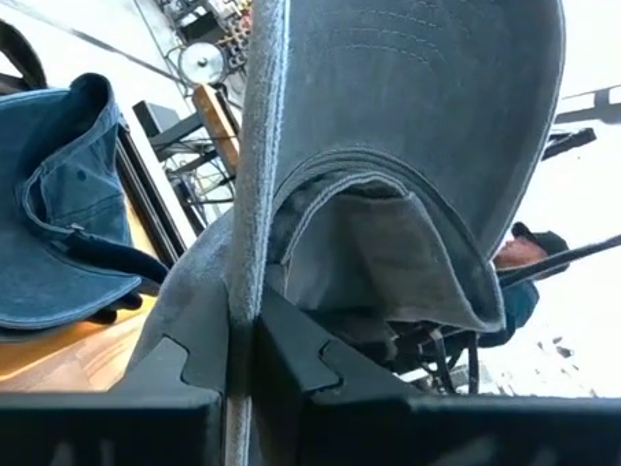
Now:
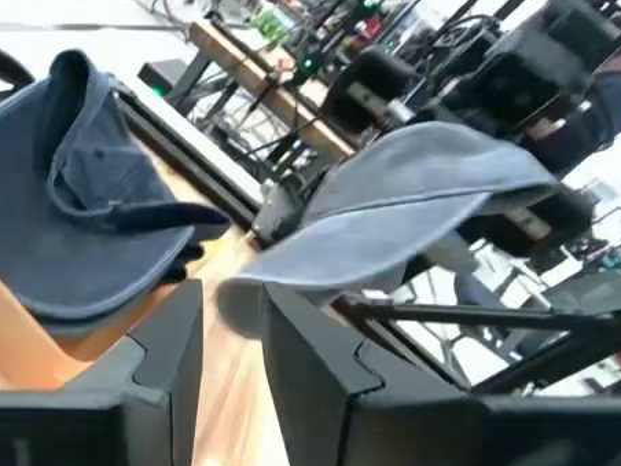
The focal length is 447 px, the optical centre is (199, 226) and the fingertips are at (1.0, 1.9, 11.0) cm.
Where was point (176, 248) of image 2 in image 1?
[119, 292]
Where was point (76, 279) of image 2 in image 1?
[12, 286]
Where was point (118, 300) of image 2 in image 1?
[44, 322]
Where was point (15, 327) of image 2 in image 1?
out of view
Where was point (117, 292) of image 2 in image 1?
[46, 314]
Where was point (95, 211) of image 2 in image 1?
[57, 227]
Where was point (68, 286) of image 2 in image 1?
[1, 290]
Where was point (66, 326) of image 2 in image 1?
out of view
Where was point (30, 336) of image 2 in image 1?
out of view
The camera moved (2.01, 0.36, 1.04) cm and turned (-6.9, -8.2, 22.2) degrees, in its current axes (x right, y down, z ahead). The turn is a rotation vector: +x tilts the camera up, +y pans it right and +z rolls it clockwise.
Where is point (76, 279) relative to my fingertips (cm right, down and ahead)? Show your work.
In image 1: (12, 286)
Lens distortion: small
Corrected for the turn = (12, 286) rotated by (6.9, 8.2, -22.2) degrees = (108, 282)
Shift in x = 108 − 76 = 32 px
Pixels from centre = 108 − 199 = -91 px
Depth = (focal length × move right − pixels from centre × move ahead) ÷ shift = (447 × 2.01 − (-91) × 1.04) ÷ 32 = (898.47 − (-94.64)) ÷ 32 = 993.11 ÷ 32 = 31.0 cm
Right of the camera = (x − centre x) × depth ÷ focal length = (76 − 199) × 31.0 ÷ 447 = -8.5 cm
Down from the camera = (y − centre y) × depth ÷ focal length = (279 − 226) × 31.0 ÷ 447 = 3.7 cm
From the fingertips = (right, down, depth) − fingertips = (-8.5, 3.7, 31.0) − (1.0, 1.9, 11.0) = (-9.5, 1.8, 20.0) cm
Between the fingers? no
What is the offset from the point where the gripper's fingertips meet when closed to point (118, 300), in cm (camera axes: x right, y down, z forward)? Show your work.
In image 1: (44, 322)
Lens distortion: small
Corrected for the turn = (44, 322) rotated by (6.9, 8.2, -22.2) degrees = (149, 302)
Shift in x = 149 − 118 = 31 px
Pixels from centre = 149 − 199 = -50 px
Depth = (focal length × move right − pixels from centre × move ahead) ÷ shift = (447 × 2.01 − (-50) × 1.04) ÷ 31 = (898.47 − (-52)) ÷ 31 = 950.47 ÷ 31 = 30.7 cm
Right of the camera = (x − centre x) × depth ÷ focal length = (118 − 199) × 30.7 ÷ 447 = -5.6 cm
Down from the camera = (y − centre y) × depth ÷ focal length = (300 − 226) × 30.7 ÷ 447 = 5.1 cm
From the fingertips = (right, down, depth) − fingertips = (-5.6, 5.1, 30.7) − (1.0, 1.9, 11.0) = (-6.6, 3.2, 19.7) cm
Between the fingers? no
